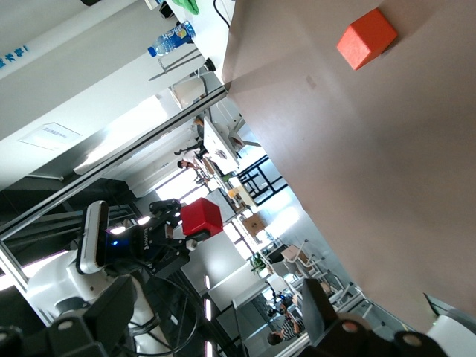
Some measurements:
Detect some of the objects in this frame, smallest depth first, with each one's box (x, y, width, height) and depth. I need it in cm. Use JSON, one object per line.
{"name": "white desk", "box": [167, 0, 68, 83], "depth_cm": 108.0}
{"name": "plastic water bottle", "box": [148, 22, 47, 35], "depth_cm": 119.2}

